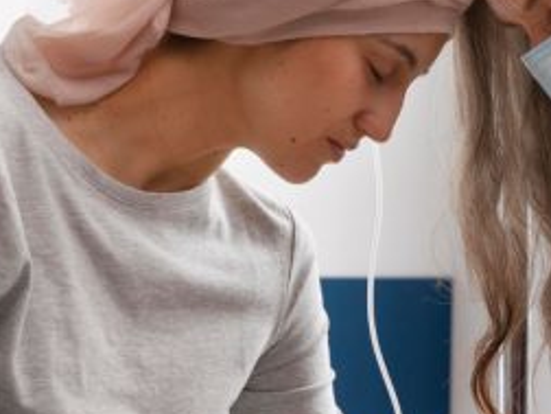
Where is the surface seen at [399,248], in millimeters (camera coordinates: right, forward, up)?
(206, 2735, -69)

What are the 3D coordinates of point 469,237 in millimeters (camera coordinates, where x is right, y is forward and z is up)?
(198, 1673, -31)

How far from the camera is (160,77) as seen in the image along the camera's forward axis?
1415 mm

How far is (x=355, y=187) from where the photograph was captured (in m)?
2.67

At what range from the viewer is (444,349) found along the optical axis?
2.79m

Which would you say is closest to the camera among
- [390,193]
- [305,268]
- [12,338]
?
[12,338]

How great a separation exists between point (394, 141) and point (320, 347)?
118 cm

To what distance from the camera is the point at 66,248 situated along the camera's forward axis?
134 cm

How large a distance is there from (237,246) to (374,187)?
1223 mm

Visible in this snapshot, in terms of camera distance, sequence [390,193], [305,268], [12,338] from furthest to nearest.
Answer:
[390,193], [305,268], [12,338]

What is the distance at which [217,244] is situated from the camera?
58.5 inches

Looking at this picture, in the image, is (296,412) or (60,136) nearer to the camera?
(60,136)

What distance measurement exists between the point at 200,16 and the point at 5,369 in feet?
1.08

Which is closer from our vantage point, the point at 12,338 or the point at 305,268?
the point at 12,338

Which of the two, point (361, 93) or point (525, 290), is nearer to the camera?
point (361, 93)

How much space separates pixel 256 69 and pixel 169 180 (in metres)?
0.13

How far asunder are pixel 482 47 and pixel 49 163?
0.49m

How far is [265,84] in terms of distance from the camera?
1.41 meters

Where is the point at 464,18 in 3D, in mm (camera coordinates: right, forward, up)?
(182, 1579, 182)

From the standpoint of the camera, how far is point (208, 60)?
143cm

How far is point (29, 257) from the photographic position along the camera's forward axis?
130 cm

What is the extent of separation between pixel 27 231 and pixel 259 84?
0.24m

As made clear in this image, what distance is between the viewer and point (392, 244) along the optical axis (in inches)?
107
